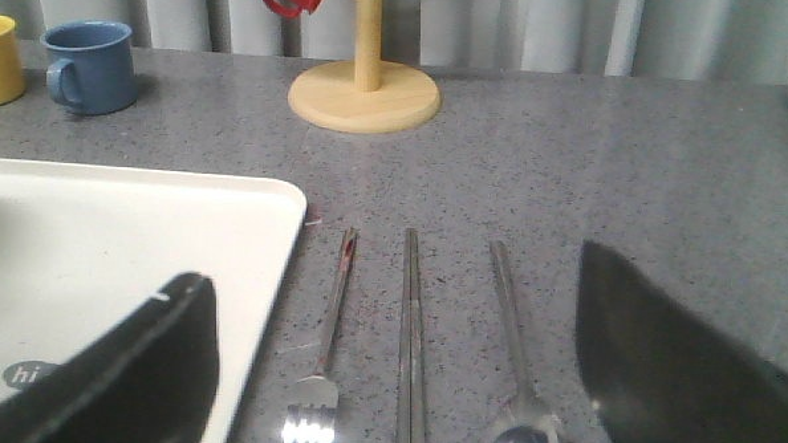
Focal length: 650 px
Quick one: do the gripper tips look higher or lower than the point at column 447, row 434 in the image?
higher

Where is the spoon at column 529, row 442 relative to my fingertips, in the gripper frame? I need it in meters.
0.063 meters to the right, 0.176 meters down, 0.145 meters forward

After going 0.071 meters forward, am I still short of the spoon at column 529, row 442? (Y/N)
Y

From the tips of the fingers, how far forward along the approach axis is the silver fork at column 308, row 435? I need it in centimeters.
14.2 centimeters

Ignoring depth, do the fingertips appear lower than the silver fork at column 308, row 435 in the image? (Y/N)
N

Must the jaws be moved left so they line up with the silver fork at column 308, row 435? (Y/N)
Y

